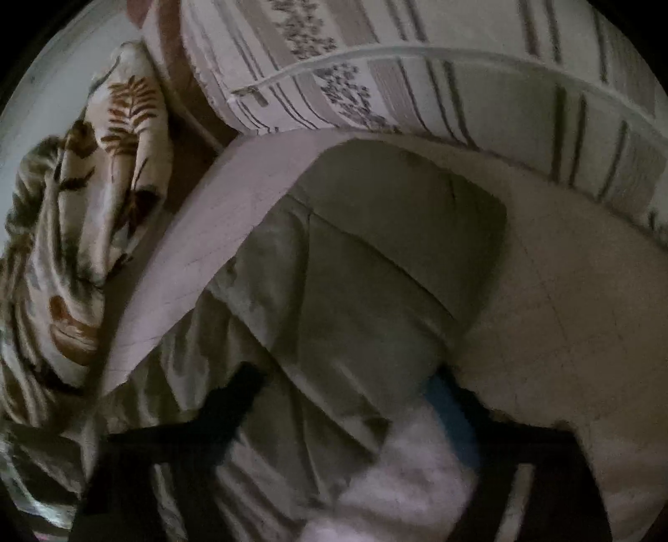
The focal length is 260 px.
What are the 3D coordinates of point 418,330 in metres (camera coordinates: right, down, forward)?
(0.032, 0.016, 0.097)

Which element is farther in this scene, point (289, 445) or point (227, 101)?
point (227, 101)

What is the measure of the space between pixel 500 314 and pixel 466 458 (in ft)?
0.22

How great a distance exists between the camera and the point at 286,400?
0.367 ft

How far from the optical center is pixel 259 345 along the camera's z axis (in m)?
0.12

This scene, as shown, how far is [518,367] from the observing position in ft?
0.29

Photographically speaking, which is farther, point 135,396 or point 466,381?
point 135,396

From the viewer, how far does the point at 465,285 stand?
0.323 feet

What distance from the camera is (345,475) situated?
0.10 metres

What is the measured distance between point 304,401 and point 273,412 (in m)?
0.02

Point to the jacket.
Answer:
(375, 258)

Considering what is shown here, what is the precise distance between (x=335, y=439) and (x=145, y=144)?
14.78 inches

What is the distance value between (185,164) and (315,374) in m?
0.38

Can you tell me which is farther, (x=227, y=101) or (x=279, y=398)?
(x=227, y=101)

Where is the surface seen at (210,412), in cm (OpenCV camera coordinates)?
(-4.1, 4.0, 6.8)

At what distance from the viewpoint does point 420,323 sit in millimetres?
97

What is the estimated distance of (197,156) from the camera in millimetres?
323

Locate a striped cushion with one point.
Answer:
(417, 84)

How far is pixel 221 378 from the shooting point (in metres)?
0.12
